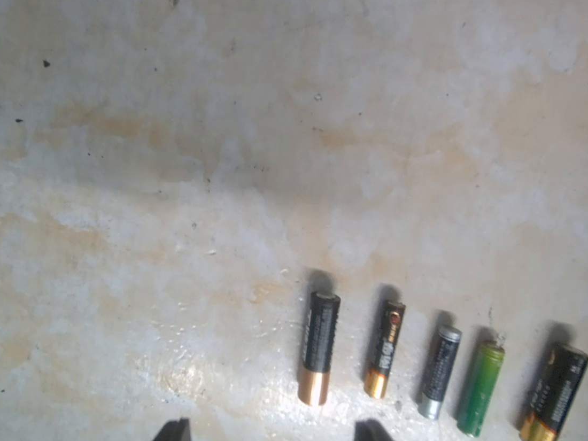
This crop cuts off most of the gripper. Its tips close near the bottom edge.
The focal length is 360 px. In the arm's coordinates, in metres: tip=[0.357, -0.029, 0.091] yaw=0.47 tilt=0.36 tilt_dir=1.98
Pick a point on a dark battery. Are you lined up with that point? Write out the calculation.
Dark battery: pixel (566, 365)
Going straight down, the gripper lands at: (278, 326)
Gap right in the picture ≈ 0.132 m
Gap up in the picture ≈ -0.014 m
Picture right, in the arm's axes = (cos(yaw), sin(yaw)) = (cos(0.47), sin(0.47)) = (0.892, 0.453)
Picture up, in the arm's axes = (-sin(yaw), cos(yaw)) = (-0.453, 0.892)
Move = gap right * picture right + gap up * picture up = 0.132 * (0.892, 0.453) + (-0.014) * (-0.453, 0.892) = (0.124, 0.047) m
Target = tip + move = (0.357, -0.029) + (0.124, 0.047) = (0.481, 0.018) m
Distance to move = sqrt(0.124^2 + 0.047^2) = 0.133 m
Lined up (within 0.02 m)? 0.133 >= 0.02, so no
